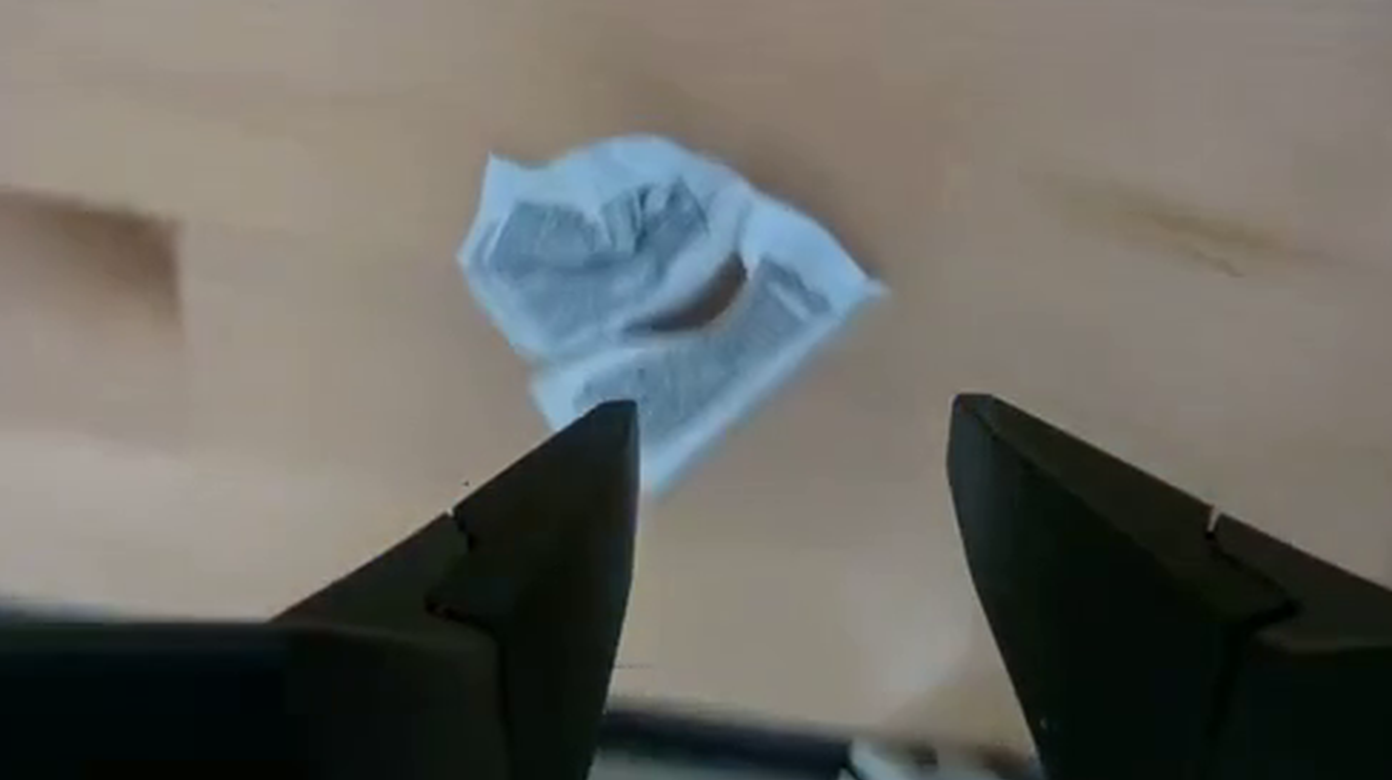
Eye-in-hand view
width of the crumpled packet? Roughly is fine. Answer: 6 centimetres
